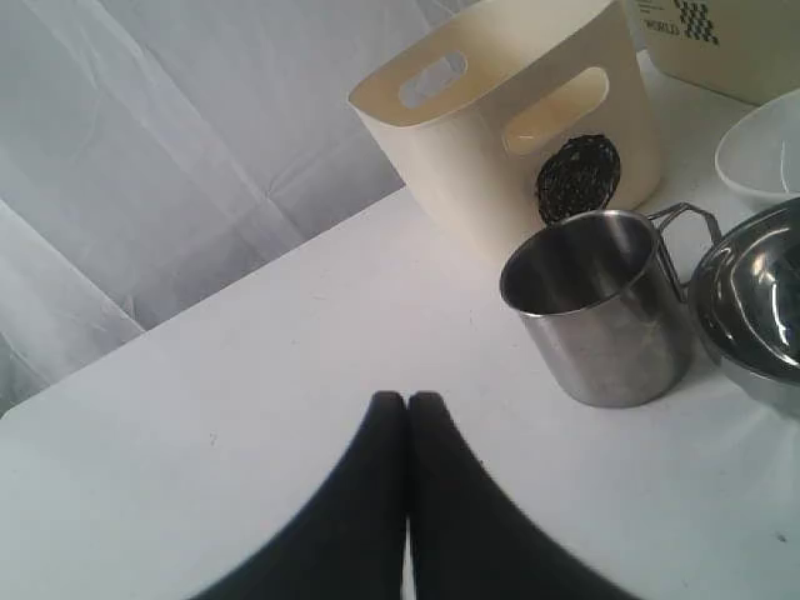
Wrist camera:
The estimated depth of the mug at [603, 309] from the camera is 11.2 inches.
The arm's lateral step to align the jaws with the mug at [603, 309] is 3.6 inches to the right.
